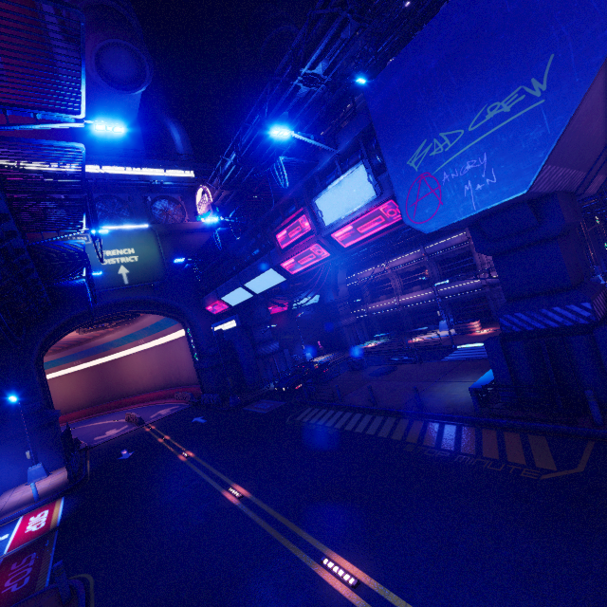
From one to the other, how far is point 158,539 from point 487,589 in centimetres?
1010

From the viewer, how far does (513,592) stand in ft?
18.5

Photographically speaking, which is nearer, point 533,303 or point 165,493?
point 533,303

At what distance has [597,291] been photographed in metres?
10.9

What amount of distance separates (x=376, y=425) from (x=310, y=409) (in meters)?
6.18

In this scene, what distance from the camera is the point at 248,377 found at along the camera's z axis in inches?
1188

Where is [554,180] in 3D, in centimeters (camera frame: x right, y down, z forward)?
(794, -389, 960)

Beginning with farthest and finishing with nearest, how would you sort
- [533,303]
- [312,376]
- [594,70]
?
[312,376]
[533,303]
[594,70]

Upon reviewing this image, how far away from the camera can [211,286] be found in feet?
95.7

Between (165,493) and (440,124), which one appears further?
(165,493)

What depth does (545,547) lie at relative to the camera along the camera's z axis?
627cm

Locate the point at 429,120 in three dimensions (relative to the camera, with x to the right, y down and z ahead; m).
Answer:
(4.17, -6.06, 10.07)

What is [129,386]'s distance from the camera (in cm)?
4738

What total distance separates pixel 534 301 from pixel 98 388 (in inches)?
2293

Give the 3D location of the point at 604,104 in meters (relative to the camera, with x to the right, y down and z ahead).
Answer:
(8.57, -5.65, 8.63)

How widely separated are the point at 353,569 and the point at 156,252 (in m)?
29.4

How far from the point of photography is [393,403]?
16.0 metres

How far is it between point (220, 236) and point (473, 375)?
17746 mm

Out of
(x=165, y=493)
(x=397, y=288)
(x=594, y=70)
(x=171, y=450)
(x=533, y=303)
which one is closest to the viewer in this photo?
(x=594, y=70)

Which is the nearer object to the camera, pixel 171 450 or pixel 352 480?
pixel 352 480

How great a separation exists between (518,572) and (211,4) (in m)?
74.6

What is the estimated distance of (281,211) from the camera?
1767 cm

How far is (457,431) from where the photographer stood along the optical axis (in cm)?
1180
